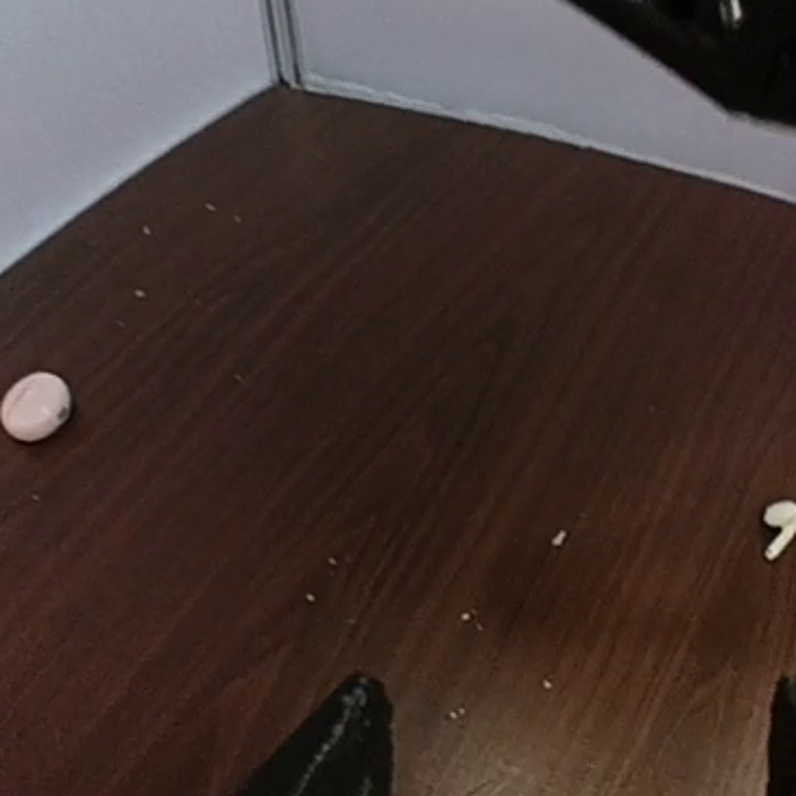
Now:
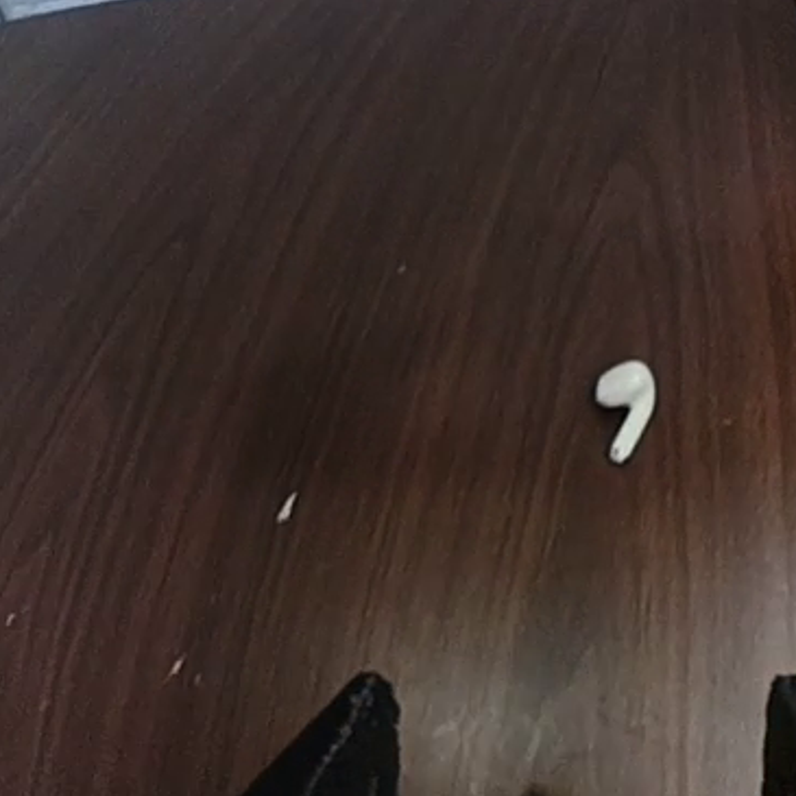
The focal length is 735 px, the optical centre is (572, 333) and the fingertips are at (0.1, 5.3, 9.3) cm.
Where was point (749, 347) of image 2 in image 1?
out of view
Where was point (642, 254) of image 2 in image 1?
out of view
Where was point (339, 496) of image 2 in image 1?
[594, 538]
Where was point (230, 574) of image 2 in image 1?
[513, 569]
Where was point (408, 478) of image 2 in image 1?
[640, 538]
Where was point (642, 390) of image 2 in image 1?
[791, 520]
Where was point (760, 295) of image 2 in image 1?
out of view
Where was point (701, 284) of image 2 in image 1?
out of view
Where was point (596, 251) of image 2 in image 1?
[779, 427]
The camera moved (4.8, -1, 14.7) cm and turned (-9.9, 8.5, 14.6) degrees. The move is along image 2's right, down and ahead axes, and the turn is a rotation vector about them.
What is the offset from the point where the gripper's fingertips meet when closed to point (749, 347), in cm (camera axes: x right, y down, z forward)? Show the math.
Match in image 1: out of view, so can't triangulate
Depth by eye ≈ 24.6 cm
Right of the camera = (x − centre x) × depth ÷ focal length = (749 − 572) × 24.6 ÷ 735 = 5.9 cm
Down from the camera = (y − centre y) × depth ÷ focal length = (347 − 333) × 24.6 ÷ 735 = 0.5 cm
Offset = (right, down, depth) − fingertips = (5.9, 0.5, 24.6) − (0.1, 5.3, 9.3) = (5.8, -4.8, 15.3) cm
Would the fingertips close on that exact spot? no
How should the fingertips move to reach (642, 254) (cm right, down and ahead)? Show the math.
Match in image 1: out of view, so can't triangulate
Depth by eye ≈ 27.3 cm
Right of the camera = (x − centre x) × depth ÷ focal length = (642 − 572) × 27.3 ÷ 735 = 2.6 cm
Down from the camera = (y − centre y) × depth ÷ focal length = (254 − 333) × 27.3 ÷ 735 = -2.9 cm
Offset = (right, down, depth) − fingertips = (2.6, -2.9, 27.3) − (0.1, 5.3, 9.3) = (2.5, -8.2, 18.0) cm
Would the fingertips close on that exact spot? no
